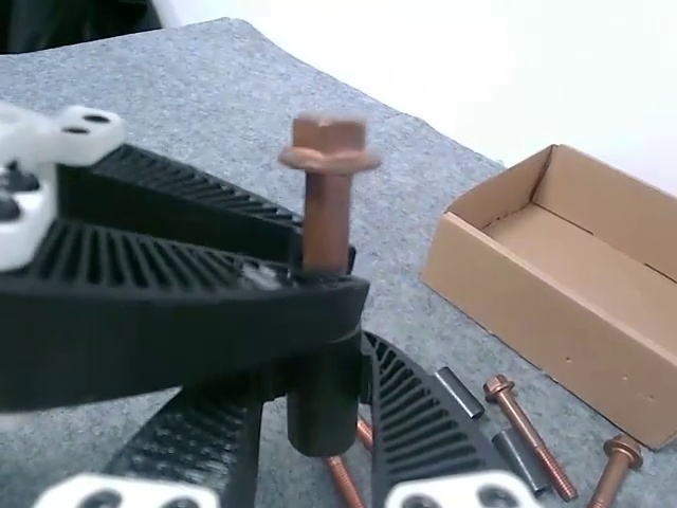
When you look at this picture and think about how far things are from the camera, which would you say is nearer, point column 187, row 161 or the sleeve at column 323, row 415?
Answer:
The sleeve at column 323, row 415
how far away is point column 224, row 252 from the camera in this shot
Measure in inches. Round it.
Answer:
Roughly 4 inches
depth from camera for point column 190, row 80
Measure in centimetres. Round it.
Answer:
Roughly 56 centimetres
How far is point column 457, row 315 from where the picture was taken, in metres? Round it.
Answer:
Roughly 0.35 metres
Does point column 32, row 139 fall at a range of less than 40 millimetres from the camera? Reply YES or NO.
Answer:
NO
